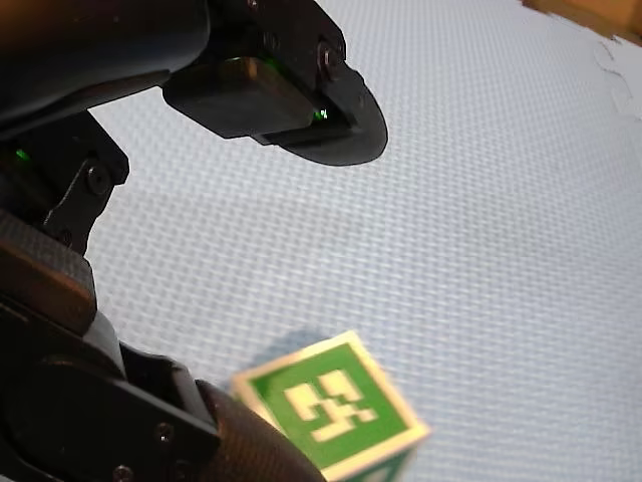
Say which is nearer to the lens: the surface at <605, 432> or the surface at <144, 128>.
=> The surface at <605, 432>
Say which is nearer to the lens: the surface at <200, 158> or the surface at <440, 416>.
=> The surface at <440, 416>
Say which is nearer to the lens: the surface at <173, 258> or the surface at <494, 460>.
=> The surface at <494, 460>
